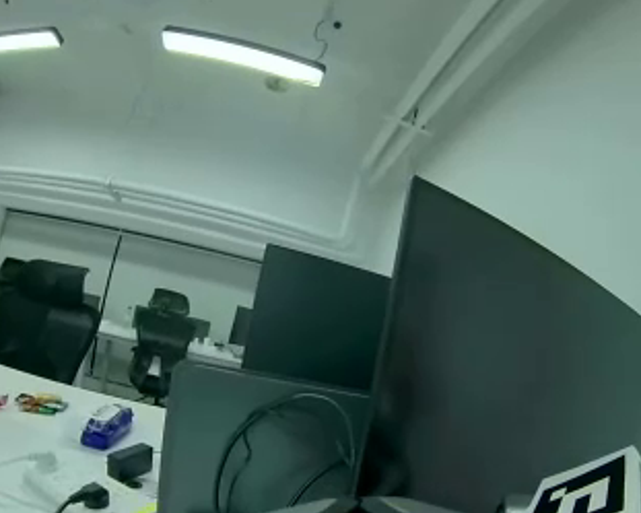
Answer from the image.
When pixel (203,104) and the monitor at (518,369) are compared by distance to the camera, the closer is the monitor at (518,369).
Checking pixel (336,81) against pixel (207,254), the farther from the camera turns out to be pixel (207,254).
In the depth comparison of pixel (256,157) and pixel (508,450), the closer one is pixel (508,450).
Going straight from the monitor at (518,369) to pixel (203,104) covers 3.9 m.
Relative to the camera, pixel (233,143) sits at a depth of 3.5 m.
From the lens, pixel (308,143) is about 3.6 m away.
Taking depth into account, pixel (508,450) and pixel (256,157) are 3.6 m apart.
